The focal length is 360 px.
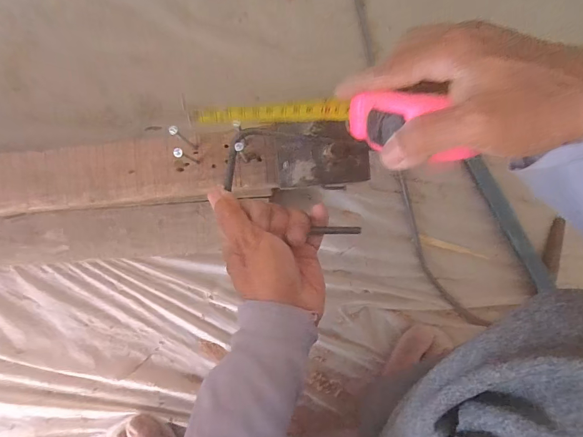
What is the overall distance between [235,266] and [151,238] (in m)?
0.179

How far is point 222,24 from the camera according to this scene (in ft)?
1.453

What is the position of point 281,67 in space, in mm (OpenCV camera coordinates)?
(-11, -188, 452)

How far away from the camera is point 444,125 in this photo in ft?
0.603

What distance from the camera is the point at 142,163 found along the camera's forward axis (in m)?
0.370

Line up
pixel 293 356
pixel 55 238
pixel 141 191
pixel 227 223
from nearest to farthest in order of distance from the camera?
pixel 293 356 < pixel 227 223 < pixel 141 191 < pixel 55 238

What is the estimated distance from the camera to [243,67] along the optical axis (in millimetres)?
448

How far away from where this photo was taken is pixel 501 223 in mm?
442

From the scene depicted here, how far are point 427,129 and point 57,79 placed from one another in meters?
0.449

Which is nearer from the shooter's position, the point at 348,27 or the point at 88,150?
the point at 88,150

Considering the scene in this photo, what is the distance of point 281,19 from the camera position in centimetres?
44.7

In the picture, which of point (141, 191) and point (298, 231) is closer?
point (298, 231)

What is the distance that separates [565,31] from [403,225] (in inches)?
13.12

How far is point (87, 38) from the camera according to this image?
1.460 feet

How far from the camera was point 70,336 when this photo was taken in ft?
1.513

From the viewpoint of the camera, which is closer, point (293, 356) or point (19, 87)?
point (293, 356)

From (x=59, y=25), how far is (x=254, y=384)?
1.529 ft

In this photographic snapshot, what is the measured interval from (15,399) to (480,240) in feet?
2.000

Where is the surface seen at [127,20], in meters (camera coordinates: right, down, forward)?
(-0.194, -0.235, 0.443)

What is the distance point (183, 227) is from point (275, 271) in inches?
7.82

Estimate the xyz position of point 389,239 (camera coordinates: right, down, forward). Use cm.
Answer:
(12.7, 2.7, 45.8)

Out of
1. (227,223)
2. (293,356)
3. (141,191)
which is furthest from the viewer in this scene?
(141,191)

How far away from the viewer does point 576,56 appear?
17.5cm
